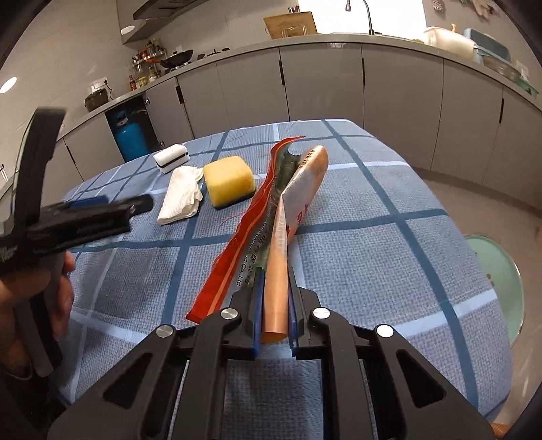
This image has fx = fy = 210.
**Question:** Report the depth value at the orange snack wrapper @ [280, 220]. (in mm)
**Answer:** 120

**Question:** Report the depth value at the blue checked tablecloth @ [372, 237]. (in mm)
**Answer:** 166

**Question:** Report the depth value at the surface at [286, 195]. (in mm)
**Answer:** 134

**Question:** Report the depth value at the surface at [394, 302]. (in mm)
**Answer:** 118

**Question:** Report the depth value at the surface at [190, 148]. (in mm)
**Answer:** 385

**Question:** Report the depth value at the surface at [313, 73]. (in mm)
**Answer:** 856

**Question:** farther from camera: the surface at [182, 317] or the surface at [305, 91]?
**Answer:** surface at [305, 91]

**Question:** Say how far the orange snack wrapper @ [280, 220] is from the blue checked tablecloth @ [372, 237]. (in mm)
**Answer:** 95

